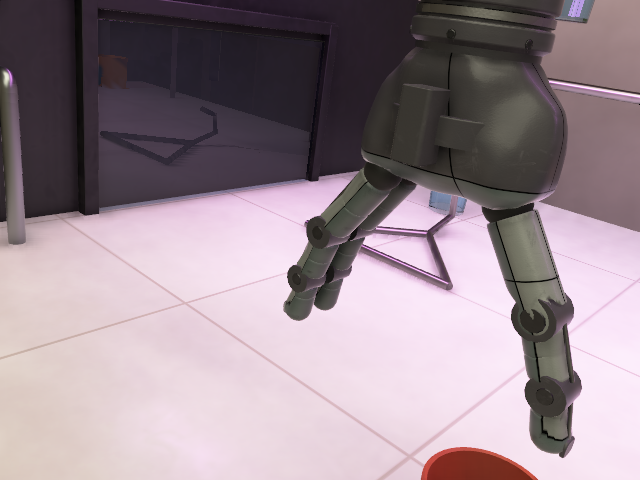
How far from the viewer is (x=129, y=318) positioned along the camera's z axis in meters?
0.586

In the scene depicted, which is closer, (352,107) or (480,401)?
(480,401)

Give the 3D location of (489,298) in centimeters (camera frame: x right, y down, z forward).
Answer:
(21.8, 7.5, 74.6)

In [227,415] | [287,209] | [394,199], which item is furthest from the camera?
[287,209]

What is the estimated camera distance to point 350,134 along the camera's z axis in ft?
4.093

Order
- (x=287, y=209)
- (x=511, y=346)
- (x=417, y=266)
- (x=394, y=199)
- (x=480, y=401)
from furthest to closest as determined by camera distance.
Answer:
(x=287, y=209) → (x=417, y=266) → (x=511, y=346) → (x=480, y=401) → (x=394, y=199)

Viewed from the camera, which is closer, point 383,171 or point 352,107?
point 383,171

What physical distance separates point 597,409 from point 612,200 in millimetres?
1669

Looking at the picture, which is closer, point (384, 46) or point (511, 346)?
point (511, 346)

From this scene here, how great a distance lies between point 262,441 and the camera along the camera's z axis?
0.443 m

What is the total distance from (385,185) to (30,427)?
12.96 inches

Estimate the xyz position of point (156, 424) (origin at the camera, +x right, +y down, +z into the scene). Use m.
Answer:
(-0.126, 0.142, 0.445)

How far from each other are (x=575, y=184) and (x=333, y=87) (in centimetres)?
128.3

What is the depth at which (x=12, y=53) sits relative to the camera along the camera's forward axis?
28.24 inches

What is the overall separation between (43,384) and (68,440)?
2.96 inches

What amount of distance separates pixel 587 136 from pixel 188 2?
1616 millimetres

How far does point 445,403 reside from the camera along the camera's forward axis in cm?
51.9

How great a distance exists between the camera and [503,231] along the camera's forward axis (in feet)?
0.804

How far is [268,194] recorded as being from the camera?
1051 millimetres

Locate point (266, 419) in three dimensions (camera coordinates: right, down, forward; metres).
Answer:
(-0.043, 0.145, 0.467)

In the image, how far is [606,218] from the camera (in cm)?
202.6

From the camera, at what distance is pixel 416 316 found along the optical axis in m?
0.672

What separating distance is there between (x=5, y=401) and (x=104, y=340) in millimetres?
108
